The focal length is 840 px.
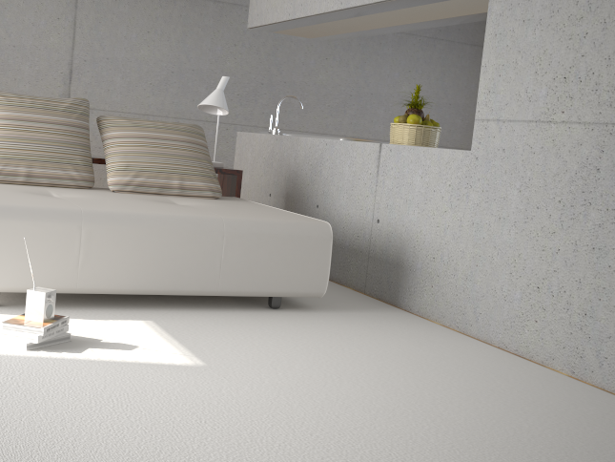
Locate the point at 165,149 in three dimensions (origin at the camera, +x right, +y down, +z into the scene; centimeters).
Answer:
(-97, -55, 567)

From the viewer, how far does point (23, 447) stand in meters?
2.42

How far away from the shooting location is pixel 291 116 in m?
9.03

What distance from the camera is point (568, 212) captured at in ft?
13.5

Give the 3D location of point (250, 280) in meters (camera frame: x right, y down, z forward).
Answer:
(-0.32, 0.27, 4.65)

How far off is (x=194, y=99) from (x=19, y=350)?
17.8ft

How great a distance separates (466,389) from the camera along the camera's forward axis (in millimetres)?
3606

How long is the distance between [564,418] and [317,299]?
2186 mm

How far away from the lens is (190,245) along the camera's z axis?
4.46m

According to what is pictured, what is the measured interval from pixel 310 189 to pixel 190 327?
252cm

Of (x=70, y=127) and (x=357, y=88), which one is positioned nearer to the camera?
(x=70, y=127)

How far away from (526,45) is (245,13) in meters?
4.75

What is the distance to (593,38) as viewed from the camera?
4019mm

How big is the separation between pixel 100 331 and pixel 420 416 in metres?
1.56

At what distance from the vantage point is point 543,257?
425cm

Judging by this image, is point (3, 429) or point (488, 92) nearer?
point (3, 429)

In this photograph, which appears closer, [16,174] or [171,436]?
[171,436]

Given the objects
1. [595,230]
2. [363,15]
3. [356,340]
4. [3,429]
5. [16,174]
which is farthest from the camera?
[363,15]

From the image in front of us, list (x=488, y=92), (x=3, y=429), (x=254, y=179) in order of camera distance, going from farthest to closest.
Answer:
(x=254, y=179) > (x=488, y=92) > (x=3, y=429)

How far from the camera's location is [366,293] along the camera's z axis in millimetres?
5686

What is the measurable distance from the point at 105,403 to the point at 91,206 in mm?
1689

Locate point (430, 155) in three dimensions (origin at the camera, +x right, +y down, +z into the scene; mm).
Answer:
(738, -458, 5118)

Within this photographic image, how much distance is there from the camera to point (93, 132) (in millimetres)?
8087
